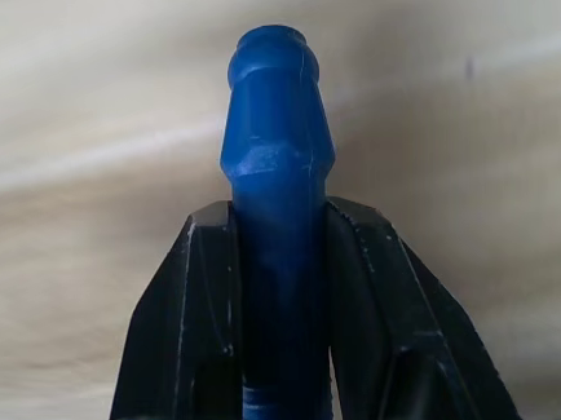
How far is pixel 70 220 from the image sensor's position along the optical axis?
13.3cm

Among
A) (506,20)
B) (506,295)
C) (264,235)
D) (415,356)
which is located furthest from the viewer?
(506,20)

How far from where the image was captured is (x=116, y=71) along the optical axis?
0.15 m

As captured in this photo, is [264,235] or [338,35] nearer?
[264,235]

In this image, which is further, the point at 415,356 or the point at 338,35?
the point at 338,35

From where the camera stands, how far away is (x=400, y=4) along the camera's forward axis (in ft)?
0.48

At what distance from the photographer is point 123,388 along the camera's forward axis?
0.06 m

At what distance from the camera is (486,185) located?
0.13 meters

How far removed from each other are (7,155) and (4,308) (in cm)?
4.4

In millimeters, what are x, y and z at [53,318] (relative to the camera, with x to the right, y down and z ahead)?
(-57, 27, 126)

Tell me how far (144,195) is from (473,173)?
0.08 m

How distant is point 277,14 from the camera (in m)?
0.15

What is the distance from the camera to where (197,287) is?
0.07 m

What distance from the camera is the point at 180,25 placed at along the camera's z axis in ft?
0.49

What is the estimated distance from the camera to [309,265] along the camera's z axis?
90mm

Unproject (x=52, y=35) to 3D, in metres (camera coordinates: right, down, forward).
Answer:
(-0.072, -0.055, 0.151)

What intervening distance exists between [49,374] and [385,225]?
3.52 inches

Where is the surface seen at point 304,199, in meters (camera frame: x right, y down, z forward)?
(0.004, -0.002, 0.090)

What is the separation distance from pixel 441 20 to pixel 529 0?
25 millimetres

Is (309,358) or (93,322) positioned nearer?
(309,358)

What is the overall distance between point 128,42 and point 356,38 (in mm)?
68

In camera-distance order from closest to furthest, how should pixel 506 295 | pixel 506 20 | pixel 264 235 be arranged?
pixel 264 235, pixel 506 295, pixel 506 20

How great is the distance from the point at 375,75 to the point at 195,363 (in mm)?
100
